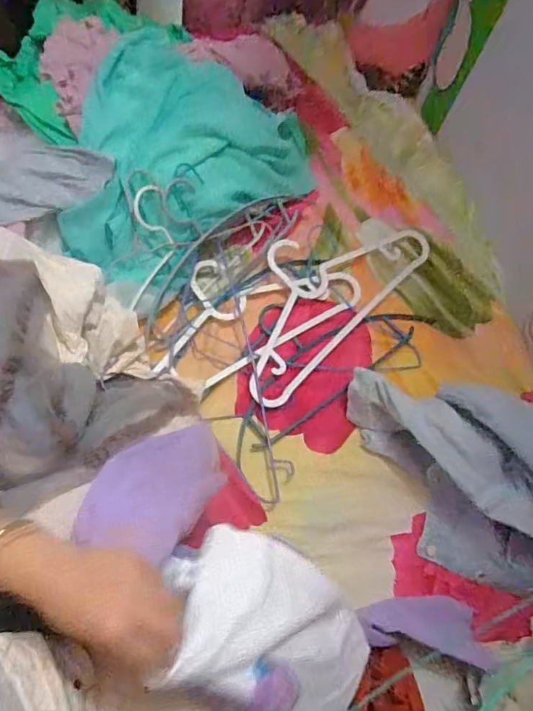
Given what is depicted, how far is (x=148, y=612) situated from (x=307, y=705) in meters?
0.24

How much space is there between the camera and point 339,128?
92.1cm

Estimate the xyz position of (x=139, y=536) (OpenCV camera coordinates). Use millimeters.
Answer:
(-109, 155, 383)

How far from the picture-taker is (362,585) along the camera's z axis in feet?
2.01

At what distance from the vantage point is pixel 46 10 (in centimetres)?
86.6

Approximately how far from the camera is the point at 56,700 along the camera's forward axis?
1.176 feet

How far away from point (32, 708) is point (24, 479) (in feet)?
0.71

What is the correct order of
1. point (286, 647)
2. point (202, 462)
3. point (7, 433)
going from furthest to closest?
point (202, 462) → point (7, 433) → point (286, 647)

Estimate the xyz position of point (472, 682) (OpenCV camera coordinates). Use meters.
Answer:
(0.229, 0.372, 0.544)

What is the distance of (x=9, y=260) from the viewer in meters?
0.58

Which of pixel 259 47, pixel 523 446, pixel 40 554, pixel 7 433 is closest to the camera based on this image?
pixel 40 554

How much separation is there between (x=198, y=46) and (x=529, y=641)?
939mm

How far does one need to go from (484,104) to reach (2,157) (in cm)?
71.0

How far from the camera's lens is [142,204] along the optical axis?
67.2 cm

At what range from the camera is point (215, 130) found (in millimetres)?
756

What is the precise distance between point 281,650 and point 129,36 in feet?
2.77

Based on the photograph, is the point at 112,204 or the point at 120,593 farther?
the point at 112,204

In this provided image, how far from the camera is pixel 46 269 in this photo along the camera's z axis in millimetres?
584

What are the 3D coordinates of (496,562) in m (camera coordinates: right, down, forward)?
(0.285, 0.269, 0.641)

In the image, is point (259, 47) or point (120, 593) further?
point (259, 47)

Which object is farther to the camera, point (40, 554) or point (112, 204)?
point (112, 204)

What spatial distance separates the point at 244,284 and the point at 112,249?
0.661 feet

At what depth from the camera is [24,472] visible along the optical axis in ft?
1.53
